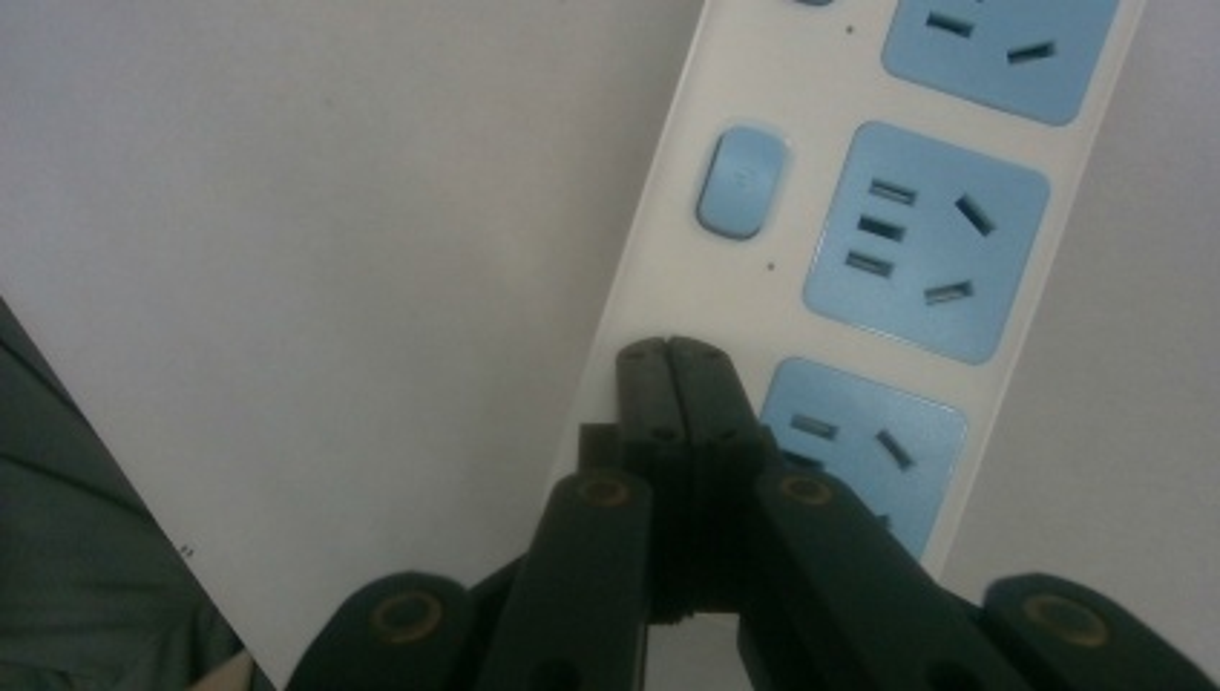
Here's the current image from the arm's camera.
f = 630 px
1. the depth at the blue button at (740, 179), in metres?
approx. 0.105 metres
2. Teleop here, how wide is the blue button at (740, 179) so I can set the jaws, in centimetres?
approx. 1.1 centimetres
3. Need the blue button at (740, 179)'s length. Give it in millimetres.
approx. 18 millimetres
